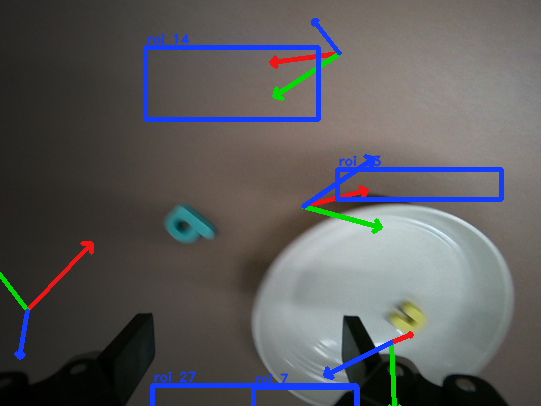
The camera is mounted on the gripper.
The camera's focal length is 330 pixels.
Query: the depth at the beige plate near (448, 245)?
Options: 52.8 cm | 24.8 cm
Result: 24.8 cm
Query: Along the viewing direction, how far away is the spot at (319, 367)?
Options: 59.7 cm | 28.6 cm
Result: 28.6 cm
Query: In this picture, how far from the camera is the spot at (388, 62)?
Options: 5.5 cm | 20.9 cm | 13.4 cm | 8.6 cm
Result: 20.9 cm
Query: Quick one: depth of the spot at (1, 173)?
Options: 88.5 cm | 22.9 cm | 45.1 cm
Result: 22.9 cm
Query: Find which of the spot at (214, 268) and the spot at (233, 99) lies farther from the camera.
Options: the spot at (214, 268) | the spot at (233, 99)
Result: the spot at (214, 268)
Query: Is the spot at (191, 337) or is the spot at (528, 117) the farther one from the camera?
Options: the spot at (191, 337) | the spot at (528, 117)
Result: the spot at (191, 337)
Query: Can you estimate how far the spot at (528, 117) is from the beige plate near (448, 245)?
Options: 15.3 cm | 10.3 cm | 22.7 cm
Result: 10.3 cm
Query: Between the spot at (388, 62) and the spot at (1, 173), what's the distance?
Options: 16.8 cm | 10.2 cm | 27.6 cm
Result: 27.6 cm
